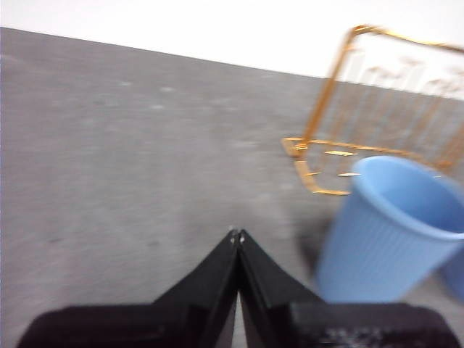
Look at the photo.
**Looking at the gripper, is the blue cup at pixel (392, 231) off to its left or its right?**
right

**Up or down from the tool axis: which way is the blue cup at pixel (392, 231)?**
It's down in the gripper's frame.

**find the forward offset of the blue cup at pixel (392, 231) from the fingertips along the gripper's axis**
6.0 cm more.

